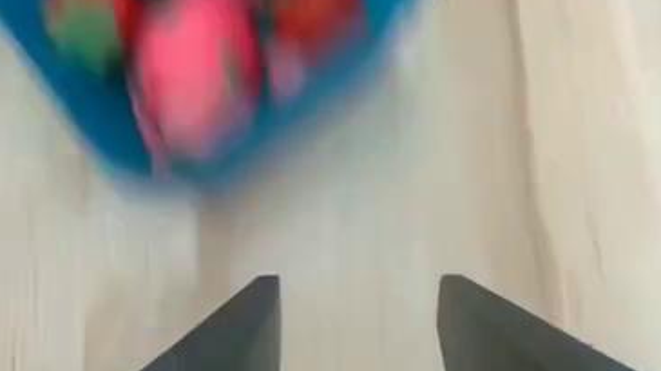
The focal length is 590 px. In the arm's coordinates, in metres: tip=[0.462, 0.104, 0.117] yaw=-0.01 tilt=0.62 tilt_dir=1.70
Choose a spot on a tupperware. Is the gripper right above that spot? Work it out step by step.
Tupperware: at (212, 140)
Where the gripper would land: (372, 321)
Offset right in the image ≈ -0.053 m
Offset up in the image ≈ 0.059 m
Image right, in the arm's axes = (cos(yaw), sin(yaw)) = (cos(-0.01), sin(-0.01)) = (1.000, -0.010)
Image up, in the arm's axes = (-sin(yaw), cos(yaw)) = (0.010, 1.000)
Move = offset right * image right + offset up * image up = -0.053 * (1.000, -0.010) + 0.059 * (0.010, 1.000) = (-0.052, 0.060) m
Target = tip + move = (0.462, 0.104) + (-0.052, 0.060) = (0.410, 0.164) m
Distance to move = sqrt((-0.052)^2 + 0.060^2) = 0.079 m
Lined up (within 0.02 m)? 0.079 >= 0.02, so no
